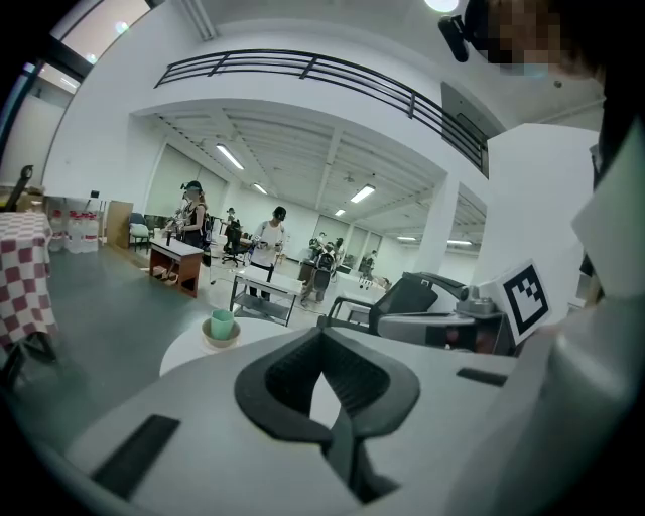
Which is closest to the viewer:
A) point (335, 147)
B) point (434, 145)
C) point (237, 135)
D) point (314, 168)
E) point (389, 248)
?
point (434, 145)

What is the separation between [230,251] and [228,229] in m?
0.578

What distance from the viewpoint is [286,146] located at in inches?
99.64

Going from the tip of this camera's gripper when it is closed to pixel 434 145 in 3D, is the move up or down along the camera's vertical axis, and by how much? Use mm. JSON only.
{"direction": "up", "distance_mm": 1428}

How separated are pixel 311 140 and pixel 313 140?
0.132 feet

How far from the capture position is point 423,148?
137.0 centimetres

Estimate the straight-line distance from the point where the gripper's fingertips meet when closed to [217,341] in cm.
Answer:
42.7

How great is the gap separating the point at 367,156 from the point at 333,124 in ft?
3.219

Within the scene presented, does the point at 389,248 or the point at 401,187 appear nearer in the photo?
the point at 401,187

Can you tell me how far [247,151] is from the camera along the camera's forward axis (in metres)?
2.976

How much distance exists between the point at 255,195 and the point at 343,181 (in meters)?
3.429

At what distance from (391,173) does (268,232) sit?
2347 millimetres

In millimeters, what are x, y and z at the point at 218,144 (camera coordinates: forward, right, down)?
(2197, -1982, -2154)

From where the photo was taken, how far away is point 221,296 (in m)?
2.201

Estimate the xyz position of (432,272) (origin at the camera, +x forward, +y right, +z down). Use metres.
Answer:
(1.556, 1.320, 0.195)

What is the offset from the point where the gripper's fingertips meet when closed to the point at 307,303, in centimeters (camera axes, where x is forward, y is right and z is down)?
(296.8, -28.5, 94.4)

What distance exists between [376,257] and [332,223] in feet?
6.316

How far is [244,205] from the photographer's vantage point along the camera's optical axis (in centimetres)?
517.5

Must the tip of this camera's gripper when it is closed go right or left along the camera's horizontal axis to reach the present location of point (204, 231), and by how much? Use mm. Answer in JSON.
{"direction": "left", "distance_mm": 1729}

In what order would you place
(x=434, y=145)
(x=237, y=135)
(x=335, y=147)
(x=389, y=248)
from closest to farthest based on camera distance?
1. (x=434, y=145)
2. (x=335, y=147)
3. (x=237, y=135)
4. (x=389, y=248)

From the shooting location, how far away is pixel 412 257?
4.726 m

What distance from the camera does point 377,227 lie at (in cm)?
511.9

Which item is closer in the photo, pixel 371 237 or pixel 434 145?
pixel 434 145

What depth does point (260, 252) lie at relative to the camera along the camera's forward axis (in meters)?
2.056

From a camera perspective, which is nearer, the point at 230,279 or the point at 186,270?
the point at 186,270

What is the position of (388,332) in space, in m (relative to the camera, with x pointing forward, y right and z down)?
(0.147, 0.073, 0.083)

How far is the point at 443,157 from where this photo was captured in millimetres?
1397
